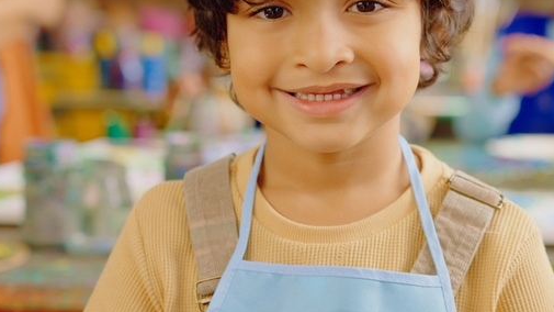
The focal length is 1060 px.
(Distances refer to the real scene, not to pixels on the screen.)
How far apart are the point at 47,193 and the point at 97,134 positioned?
11.8ft

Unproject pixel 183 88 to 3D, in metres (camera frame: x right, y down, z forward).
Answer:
(-0.22, -0.16, 2.59)

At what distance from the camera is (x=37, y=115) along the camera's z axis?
3.06m

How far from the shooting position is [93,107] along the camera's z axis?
16.5ft

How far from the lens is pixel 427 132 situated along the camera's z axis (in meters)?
3.18

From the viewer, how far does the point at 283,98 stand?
0.88 meters

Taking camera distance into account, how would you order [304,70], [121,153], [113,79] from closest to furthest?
1. [304,70]
2. [121,153]
3. [113,79]

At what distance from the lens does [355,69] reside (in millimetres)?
860

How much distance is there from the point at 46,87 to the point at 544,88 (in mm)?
2895

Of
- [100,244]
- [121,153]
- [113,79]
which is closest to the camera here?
[100,244]

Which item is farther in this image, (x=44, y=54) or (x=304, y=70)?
(x=44, y=54)

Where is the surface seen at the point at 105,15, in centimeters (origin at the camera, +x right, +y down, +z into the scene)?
(-87, -71, 548)

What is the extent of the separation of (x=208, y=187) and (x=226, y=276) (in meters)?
0.10

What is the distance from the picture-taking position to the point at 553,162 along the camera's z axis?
86.9 inches

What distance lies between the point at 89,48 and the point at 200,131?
9.41 ft

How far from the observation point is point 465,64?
12.6 feet

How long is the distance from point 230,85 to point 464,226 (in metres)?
0.27

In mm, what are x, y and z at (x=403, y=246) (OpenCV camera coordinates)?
(110, 79, 922)

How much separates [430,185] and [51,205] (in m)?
0.75

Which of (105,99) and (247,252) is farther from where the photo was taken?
(105,99)

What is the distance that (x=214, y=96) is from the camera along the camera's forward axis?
8.07 ft

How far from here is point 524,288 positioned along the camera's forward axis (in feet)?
2.95

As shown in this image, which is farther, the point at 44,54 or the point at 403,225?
the point at 44,54
